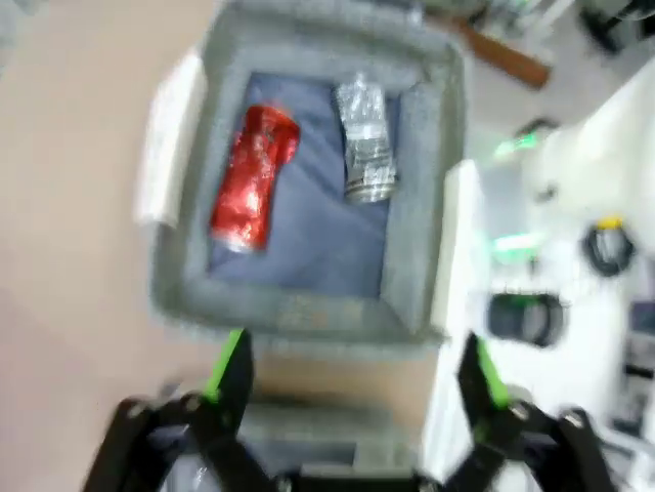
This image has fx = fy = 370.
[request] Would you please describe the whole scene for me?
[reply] A grey bin holding two crushed cans, one red and one silver, is seen from above, with part of another container below it. Black gripper fingers with bright green strips reach in from the bottom of the view. Blurry equipment and other items fill the background on the right.
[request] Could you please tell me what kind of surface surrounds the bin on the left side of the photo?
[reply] It is a plain, light tan or beige surface.
[request] How far into the scene is the red can near 253,177, counting from the camera, in mm?
[reply] 292
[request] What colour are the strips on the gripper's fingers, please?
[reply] Bright green
